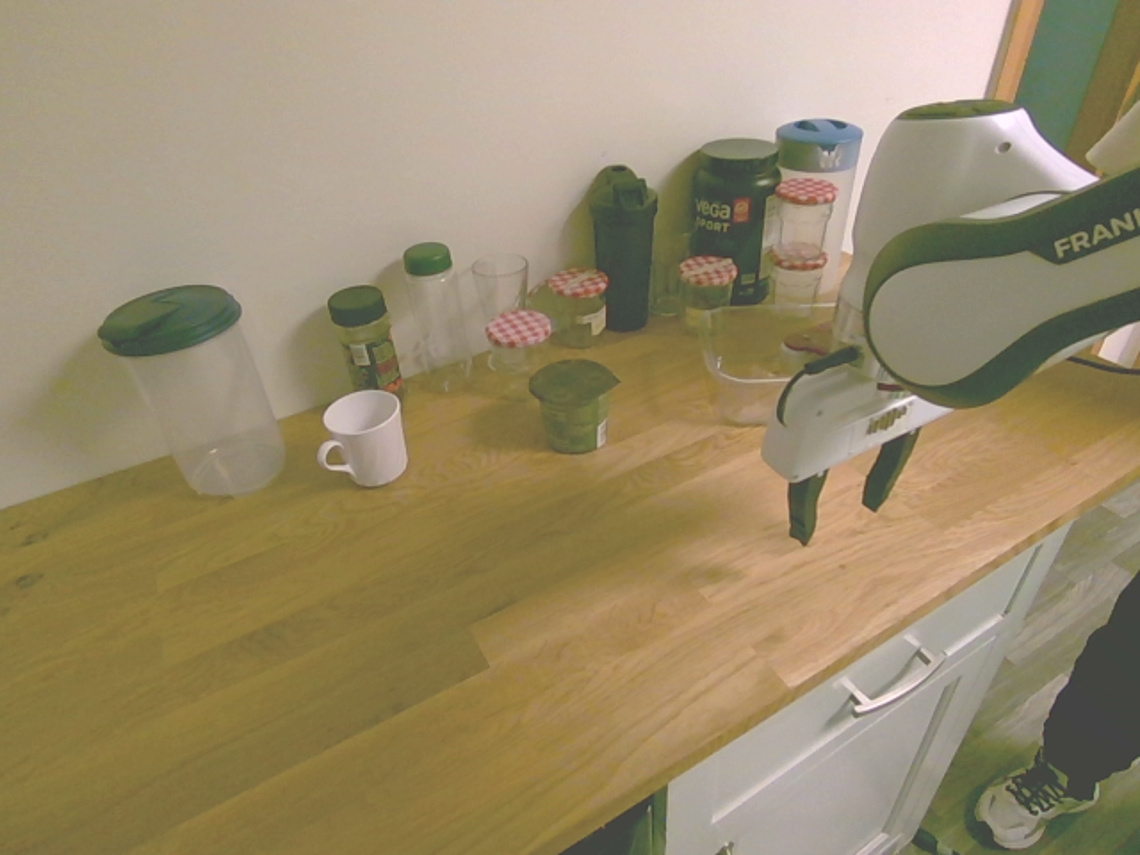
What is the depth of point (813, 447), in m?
0.516
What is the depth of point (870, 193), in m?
0.458
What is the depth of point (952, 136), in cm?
40.8
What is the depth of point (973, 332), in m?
0.341
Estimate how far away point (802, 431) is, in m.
0.500
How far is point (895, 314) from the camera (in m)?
0.369
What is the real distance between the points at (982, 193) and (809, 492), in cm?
25.0
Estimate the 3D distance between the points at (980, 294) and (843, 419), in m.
0.196
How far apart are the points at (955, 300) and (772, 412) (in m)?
0.190
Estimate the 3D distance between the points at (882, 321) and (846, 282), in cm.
13.4
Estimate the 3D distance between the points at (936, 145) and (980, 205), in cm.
4.6
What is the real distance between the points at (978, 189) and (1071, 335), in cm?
14.1
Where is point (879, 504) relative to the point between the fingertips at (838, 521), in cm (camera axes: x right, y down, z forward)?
3.9, -1.4, 0.5
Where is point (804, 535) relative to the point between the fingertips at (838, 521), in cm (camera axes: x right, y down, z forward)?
-4.0, 0.9, -2.7
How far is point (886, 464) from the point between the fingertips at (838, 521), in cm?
6.6
